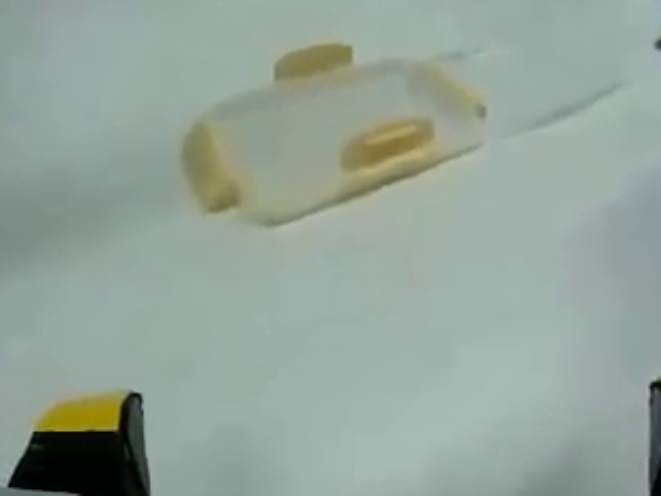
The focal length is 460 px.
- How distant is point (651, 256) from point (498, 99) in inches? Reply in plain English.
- I'd say 6.7 inches.
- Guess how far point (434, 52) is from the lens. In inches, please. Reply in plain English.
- I'd estimate 14.3 inches.
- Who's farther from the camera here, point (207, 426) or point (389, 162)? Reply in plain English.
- Point (389, 162), by depth.
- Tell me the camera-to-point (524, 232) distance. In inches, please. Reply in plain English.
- It's about 9.7 inches away.
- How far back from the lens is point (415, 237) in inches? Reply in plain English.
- Close to 9.5 inches.
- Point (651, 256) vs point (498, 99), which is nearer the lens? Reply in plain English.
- Going with point (651, 256).
